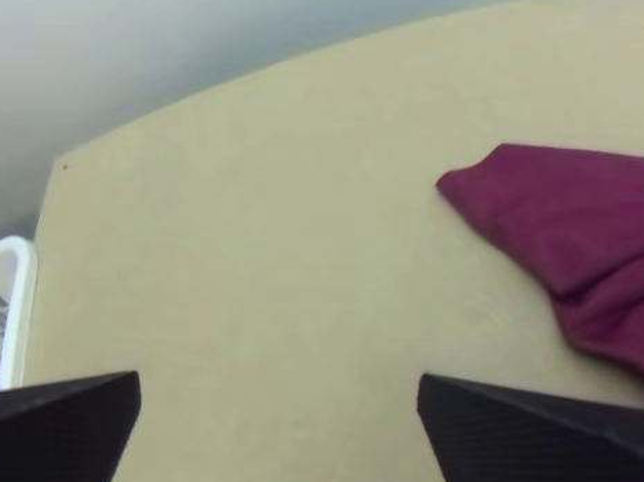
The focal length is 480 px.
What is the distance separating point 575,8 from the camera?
1.380 feet

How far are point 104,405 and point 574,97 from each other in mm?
403

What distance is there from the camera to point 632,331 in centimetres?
23.3

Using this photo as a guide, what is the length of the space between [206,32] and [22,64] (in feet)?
0.834

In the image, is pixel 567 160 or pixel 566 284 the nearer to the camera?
pixel 566 284

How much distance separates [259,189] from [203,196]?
5.2 cm

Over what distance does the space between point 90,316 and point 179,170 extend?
155 mm

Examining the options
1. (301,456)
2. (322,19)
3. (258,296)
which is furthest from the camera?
(322,19)

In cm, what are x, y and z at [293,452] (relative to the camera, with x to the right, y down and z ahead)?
(-1.5, 12.1, 25.2)

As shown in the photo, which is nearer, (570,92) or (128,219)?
(570,92)

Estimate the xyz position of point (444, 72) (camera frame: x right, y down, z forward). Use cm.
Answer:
(11.3, -15.3, 40.3)

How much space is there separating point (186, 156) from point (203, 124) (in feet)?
0.142

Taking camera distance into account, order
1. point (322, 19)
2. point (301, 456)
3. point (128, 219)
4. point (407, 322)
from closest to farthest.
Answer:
1. point (301, 456)
2. point (407, 322)
3. point (128, 219)
4. point (322, 19)

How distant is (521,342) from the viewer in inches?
10.03

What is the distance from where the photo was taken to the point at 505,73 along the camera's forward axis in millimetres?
385

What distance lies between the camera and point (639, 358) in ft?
0.714

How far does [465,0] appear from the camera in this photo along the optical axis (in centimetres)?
56.9

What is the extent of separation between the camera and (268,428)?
0.264 m

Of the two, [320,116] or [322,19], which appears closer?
[320,116]

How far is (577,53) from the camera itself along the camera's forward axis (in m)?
0.380

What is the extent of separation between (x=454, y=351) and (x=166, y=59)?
0.510m

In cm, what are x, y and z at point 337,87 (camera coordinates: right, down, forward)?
(1.6, -14.3, 42.6)

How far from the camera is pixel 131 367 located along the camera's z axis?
312mm
